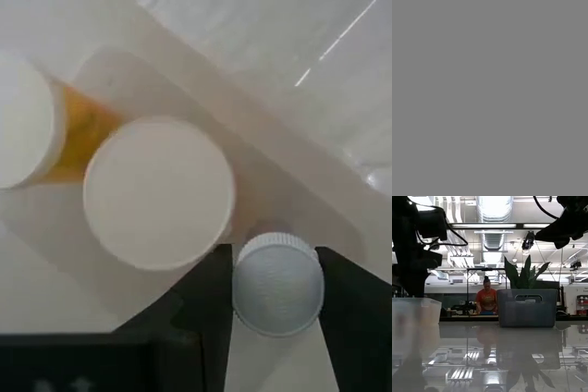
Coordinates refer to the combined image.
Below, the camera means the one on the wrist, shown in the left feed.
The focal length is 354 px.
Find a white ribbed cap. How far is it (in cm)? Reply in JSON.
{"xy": [278, 285], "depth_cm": 11.0}
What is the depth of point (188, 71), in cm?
18.3
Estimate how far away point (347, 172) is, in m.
0.180
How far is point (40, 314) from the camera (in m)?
0.194
